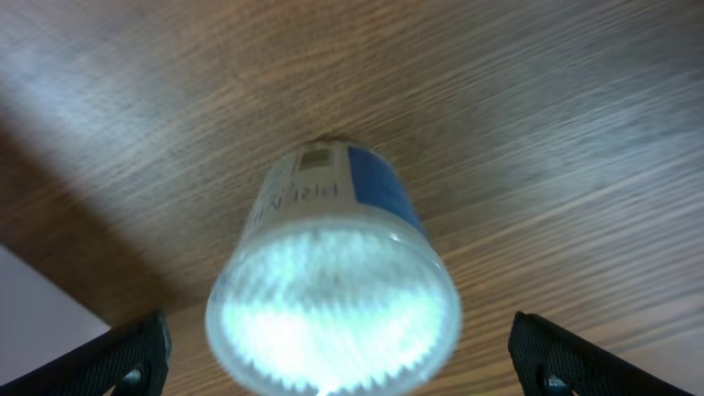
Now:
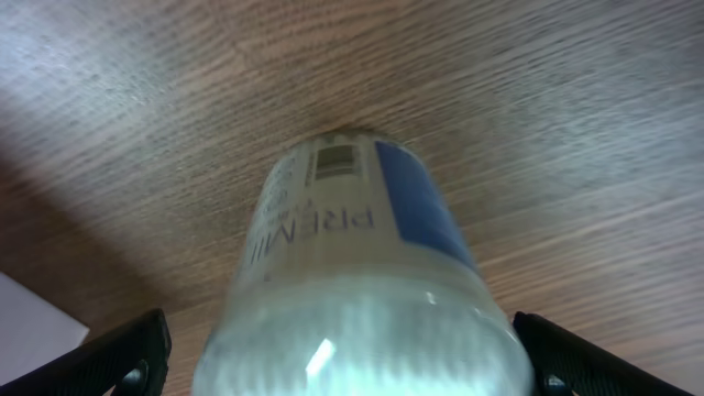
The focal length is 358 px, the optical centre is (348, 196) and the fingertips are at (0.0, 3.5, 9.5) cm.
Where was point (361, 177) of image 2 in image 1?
[332, 167]
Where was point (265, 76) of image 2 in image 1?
[260, 99]
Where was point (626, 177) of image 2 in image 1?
[562, 170]
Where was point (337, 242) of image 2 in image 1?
[309, 205]
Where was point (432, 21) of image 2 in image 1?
[385, 52]
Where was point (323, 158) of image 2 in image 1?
[306, 158]
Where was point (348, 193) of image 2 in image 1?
[321, 176]
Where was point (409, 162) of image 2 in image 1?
[375, 161]
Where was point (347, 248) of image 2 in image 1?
[316, 207]
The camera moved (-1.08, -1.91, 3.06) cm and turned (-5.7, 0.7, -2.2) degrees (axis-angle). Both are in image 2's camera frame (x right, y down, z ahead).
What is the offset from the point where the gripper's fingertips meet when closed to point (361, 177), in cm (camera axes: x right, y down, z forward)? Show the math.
Match in image 1: (332, 167)
Lens distortion: small
Corrected for the turn = (332, 167) rotated by (5.7, -0.7, 2.2) degrees = (329, 130)
Parallax in y = 130 − 177 = -47 px
Pixels from centre = 130 − 196 = -66 px
Depth = (focal length × move down − pixels from centre × move ahead) / parallax = (358 × (-1.91) − (-66) × 3.06) / (-47) = (-683.78 − (-201.96)) / (-47) = -481.82 / (-47) = 10.3 cm
Right of the camera = (x − centre x) × depth / focal length = (361 − 348) × 10.3 / 358 = 0.4 cm
Down from the camera = (y − centre y) × depth / focal length = (177 − 196) × 10.3 / 358 = -0.5 cm
Offset = (right, down, depth) − fingertips = (0.4, -0.5, 10.3) − (0.0, 3.5, 9.5) = (0.4, -4.0, 0.8) cm
Between the fingers? no
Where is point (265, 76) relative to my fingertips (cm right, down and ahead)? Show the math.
Match in image 1: (260, 99)
Lens distortion: small
Corrected for the turn = (260, 99) rotated by (5.7, -0.7, 2.2) degrees = (257, 56)
Parallax in y = 56 − 76 = -20 px
Pixels from centre = 56 − 196 = -140 px
Depth = (focal length × move down − pixels from centre × move ahead) / parallax = (358 × (-1.91) − (-140) × 3.06) / (-20) = (-683.78 − (-428.4)) / (-20) = -255.38 / (-20) = 12.8 cm
Right of the camera = (x − centre x) × depth / focal length = (265 − 348) × 12.8 / 358 = -3.0 cm
Down from the camera = (y − centre y) × depth / focal length = (76 − 196) × 12.8 / 358 = -4.3 cm
Offset = (right, down, depth) − fingertips = (-3.0, -4.3, 12.8) − (0.0, 3.5, 9.5) = (-3.0, -7.8, 3.3) cm
Between the fingers? no
